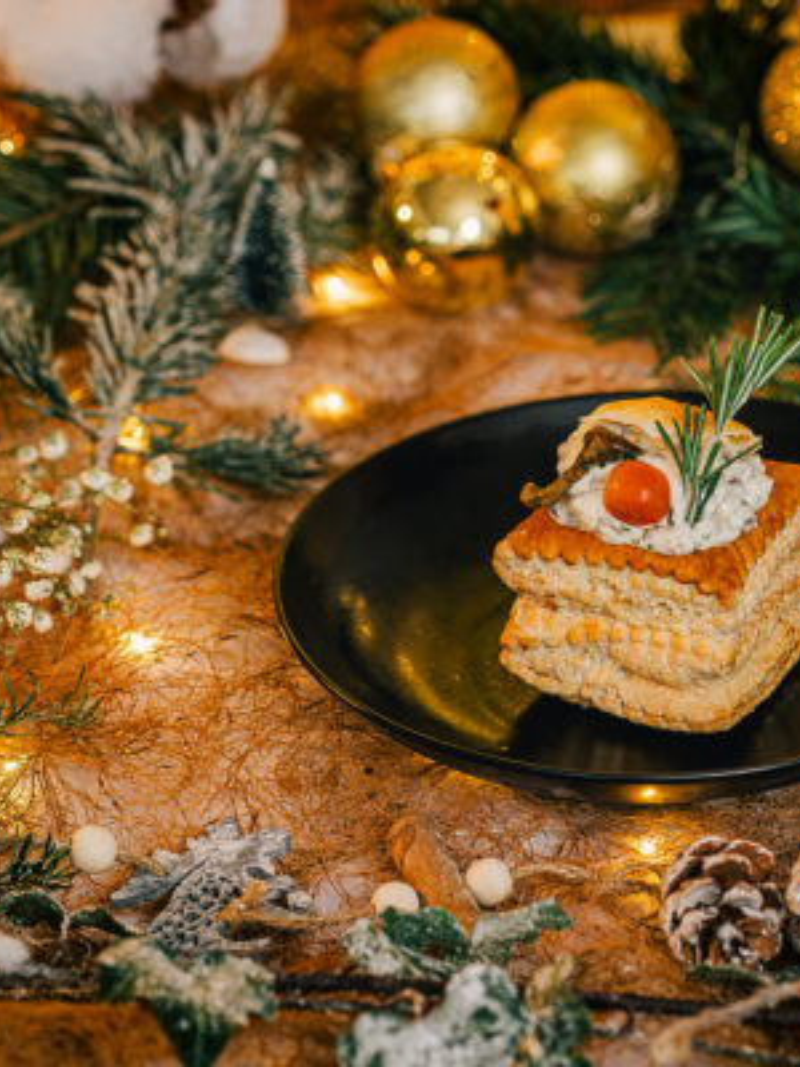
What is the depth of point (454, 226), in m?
0.784
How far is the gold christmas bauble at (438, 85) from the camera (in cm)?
82.1
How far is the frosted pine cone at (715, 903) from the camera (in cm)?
53.8
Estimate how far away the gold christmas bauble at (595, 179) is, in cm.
80.6
